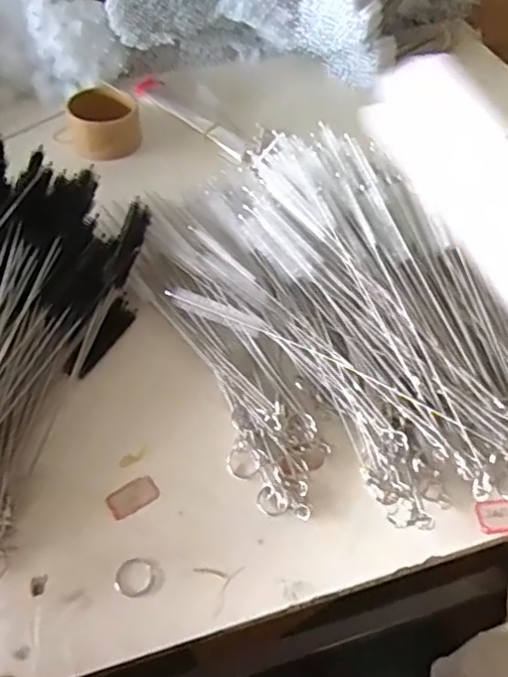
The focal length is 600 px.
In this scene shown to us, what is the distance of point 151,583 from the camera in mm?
404

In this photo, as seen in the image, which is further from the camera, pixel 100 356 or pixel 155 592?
pixel 100 356

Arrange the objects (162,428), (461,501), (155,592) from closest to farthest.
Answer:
(155,592) → (461,501) → (162,428)

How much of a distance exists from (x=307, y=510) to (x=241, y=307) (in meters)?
0.194

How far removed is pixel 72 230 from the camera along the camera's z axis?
0.500 m

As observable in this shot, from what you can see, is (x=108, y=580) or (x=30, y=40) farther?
(x=30, y=40)

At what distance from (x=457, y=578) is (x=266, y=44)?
2.742ft

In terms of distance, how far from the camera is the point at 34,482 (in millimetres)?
442

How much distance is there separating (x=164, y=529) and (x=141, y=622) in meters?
0.063

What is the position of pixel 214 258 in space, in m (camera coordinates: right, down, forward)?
(-0.035, -0.069, 0.526)

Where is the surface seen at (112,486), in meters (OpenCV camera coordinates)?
(-0.106, 0.111, 0.450)

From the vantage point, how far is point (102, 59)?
71.9 cm

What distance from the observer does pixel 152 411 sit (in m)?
0.506

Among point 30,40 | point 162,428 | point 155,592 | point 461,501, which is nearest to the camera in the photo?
point 155,592

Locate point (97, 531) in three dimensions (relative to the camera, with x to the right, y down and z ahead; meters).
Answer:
(-0.111, 0.137, 0.428)

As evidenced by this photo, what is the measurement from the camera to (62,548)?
0.420 meters

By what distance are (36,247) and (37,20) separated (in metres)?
0.343

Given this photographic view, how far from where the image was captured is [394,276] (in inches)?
19.72

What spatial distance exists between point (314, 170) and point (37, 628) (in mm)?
420

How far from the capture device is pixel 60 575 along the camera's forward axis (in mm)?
408

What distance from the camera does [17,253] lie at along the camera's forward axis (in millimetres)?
479

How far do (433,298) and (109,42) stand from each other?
0.496 m

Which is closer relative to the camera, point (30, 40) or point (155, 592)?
point (155, 592)
